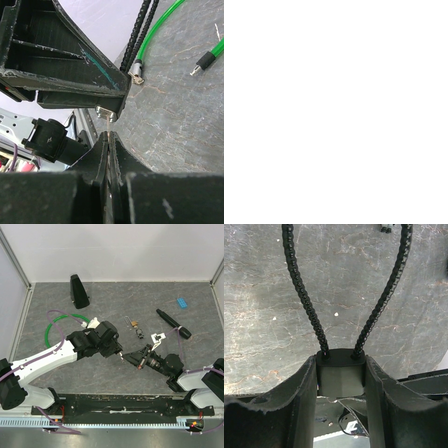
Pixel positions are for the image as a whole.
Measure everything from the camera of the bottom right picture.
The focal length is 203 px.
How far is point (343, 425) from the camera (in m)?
0.471
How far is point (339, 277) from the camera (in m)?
0.296
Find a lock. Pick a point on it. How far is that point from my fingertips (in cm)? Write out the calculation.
Where the fingertips would meet: at (342, 361), depth ≈ 14.9 cm
Lock: at (340, 378), depth ≈ 13.3 cm
Forward = object depth - fingertip depth = 13.3 - 14.9 = -1.6 cm
Right of the fingertips ≈ -0.1 cm
Down from the fingertips ≈ 0.9 cm
Distance = √(forward² + right² + down²) = √((-1.6)² + (-0.1)² + 0.9²) = 1.8 cm
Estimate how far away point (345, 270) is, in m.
0.297
